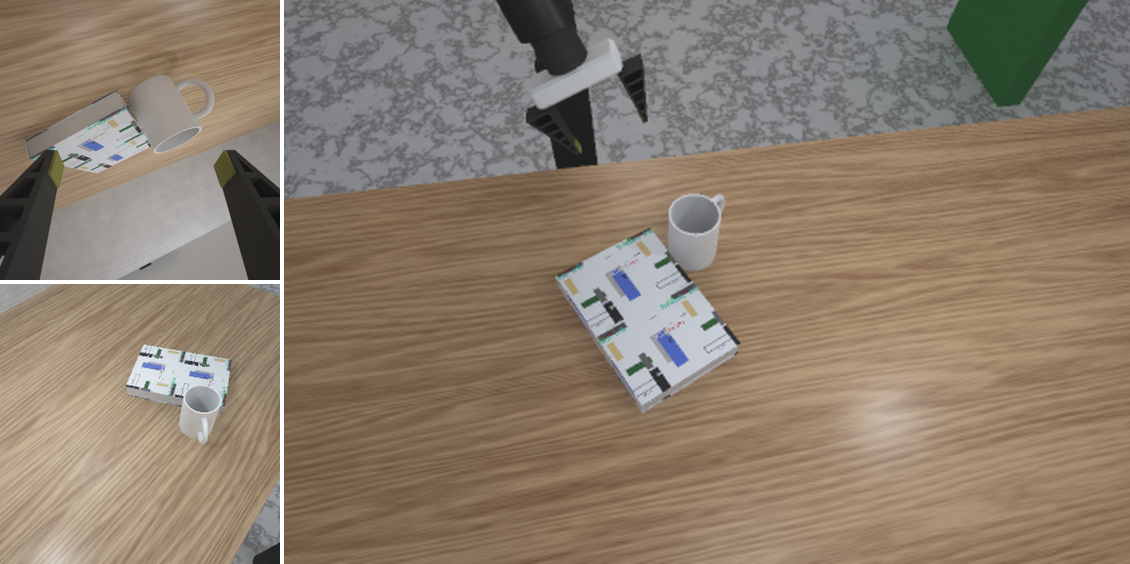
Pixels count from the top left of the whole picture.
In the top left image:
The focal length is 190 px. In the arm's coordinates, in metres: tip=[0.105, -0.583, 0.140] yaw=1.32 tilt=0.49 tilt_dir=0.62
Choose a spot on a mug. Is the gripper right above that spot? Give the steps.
Mug: pixel (168, 111)
Where the gripper would land: (79, 26)
Gap right in the image: about 0.079 m
Gap up in the image: about -0.099 m
Image right, in the arm's axes = (cos(yaw), sin(yaw)) = (cos(1.32), sin(1.32)) = (0.248, 0.969)
Image up, in the arm's axes = (-sin(yaw), cos(yaw)) = (-0.969, 0.248)
Move = gap right * image right + gap up * image up = 0.079 * (0.248, 0.969) + (-0.099) * (-0.969, 0.248) = (0.116, 0.052) m
Goal = tip + move = (0.105, -0.583) + (0.116, 0.052) = (0.221, -0.531) m
Length of the move = sqrt(0.116^2 + 0.052^2) = 0.127 m
Lined up (within 0.02 m)? 0.127 >= 0.02, so no
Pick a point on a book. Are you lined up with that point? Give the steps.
Book: pixel (93, 135)
Where the gripper would land: (79, 26)
Gap right in the image: about -0.021 m (measured in the arm's xy plane; from this camera angle, the point appears right of the landing spot)
Gap up in the image: about -0.150 m
Image right, in the arm's axes = (cos(yaw), sin(yaw)) = (cos(1.32), sin(1.32)) = (0.248, 0.969)
Image up, in the arm's axes = (-sin(yaw), cos(yaw)) = (-0.969, 0.248)
Move = gap right * image right + gap up * image up = -0.021 * (0.248, 0.969) + (-0.150) * (-0.969, 0.248) = (0.140, -0.058) m
Goal = tip + move = (0.105, -0.583) + (0.140, -0.058) = (0.245, -0.641) m
Length of the move = sqrt(0.140^2 + (-0.058)^2) = 0.152 m
Lined up (within 0.02 m)? 0.152 >= 0.02, so no
